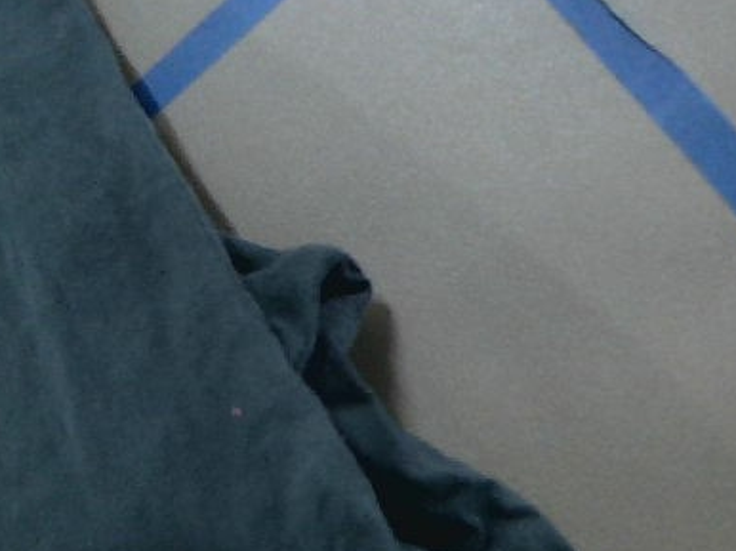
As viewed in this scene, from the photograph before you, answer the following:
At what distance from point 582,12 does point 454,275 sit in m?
0.058

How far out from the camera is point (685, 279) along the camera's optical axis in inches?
6.23

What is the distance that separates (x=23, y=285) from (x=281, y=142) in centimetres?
6.2

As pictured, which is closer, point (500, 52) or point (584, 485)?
point (584, 485)

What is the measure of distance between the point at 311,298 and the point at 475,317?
0.106 ft

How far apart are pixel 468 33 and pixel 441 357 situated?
6.7cm

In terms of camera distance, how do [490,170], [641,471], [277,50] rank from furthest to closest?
[277,50] > [490,170] > [641,471]

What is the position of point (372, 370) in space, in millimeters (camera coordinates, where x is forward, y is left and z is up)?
(175, -1, -19)

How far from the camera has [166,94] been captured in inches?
8.06

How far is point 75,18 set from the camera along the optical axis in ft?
0.649

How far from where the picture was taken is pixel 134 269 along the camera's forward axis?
7.03 inches

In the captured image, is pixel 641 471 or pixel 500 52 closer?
pixel 641 471

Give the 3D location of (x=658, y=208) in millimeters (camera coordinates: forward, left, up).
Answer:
(162, -54, 12)

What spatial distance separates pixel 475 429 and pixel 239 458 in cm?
4.4

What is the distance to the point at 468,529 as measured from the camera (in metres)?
0.157

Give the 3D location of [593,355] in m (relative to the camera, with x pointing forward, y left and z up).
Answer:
(0.161, -0.042, -0.015)

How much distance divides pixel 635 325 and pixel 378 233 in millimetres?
54

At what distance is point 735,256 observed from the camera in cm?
15.6

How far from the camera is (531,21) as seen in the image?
177mm

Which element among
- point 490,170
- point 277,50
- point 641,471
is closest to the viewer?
point 641,471

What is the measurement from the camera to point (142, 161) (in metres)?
0.182

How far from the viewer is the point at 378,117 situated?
18.5 cm

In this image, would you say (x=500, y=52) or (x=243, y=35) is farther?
(x=243, y=35)
